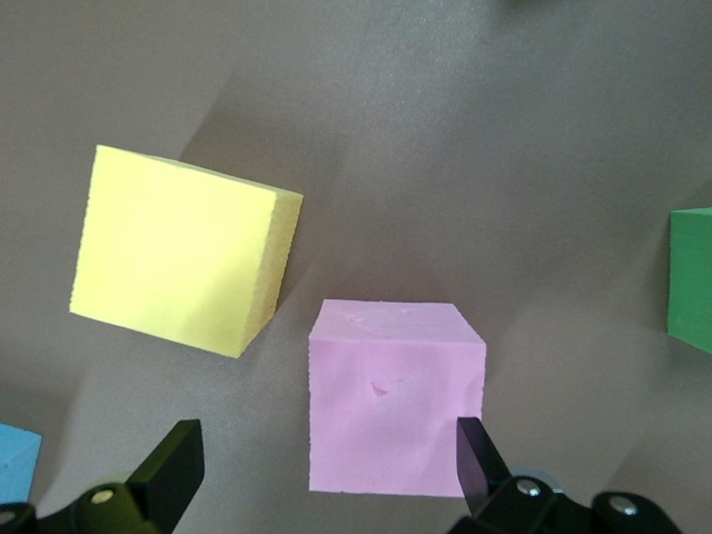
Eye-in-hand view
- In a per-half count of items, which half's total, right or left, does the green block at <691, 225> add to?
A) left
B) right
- B
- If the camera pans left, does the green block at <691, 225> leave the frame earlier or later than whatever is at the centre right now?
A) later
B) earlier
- B
